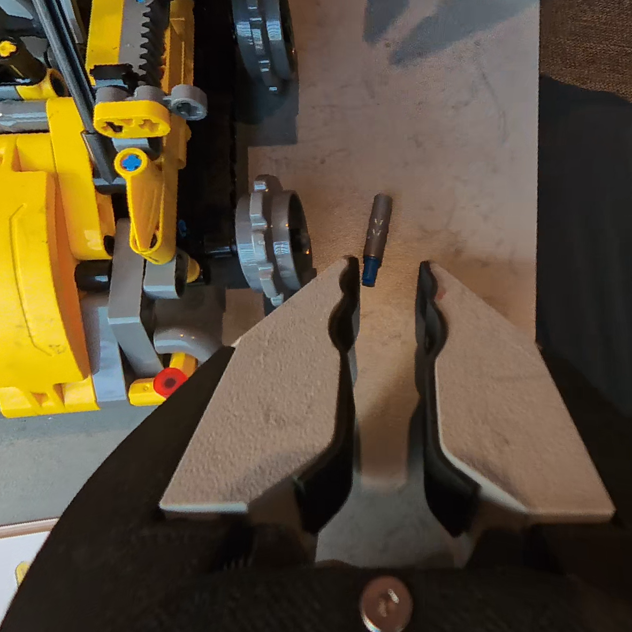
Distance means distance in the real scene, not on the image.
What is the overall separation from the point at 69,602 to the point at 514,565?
0.06 m

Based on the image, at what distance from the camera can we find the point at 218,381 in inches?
3.56

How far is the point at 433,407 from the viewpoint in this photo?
3.05 inches

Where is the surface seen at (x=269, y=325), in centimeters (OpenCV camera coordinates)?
(-0.9, 0.2, 10.4)

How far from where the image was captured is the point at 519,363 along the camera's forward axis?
0.275 ft

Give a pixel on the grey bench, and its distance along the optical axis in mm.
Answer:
(433, 135), 162 mm

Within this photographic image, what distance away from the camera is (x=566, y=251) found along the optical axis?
24.2cm

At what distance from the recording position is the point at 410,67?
0.557 feet

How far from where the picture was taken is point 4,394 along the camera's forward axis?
0.424ft

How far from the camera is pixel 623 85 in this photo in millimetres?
871

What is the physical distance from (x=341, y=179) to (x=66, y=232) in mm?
89

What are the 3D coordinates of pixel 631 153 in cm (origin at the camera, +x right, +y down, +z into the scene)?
(20.6, -10.7, 24.5)

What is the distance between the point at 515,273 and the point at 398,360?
54 millimetres

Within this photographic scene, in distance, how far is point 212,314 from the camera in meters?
0.16
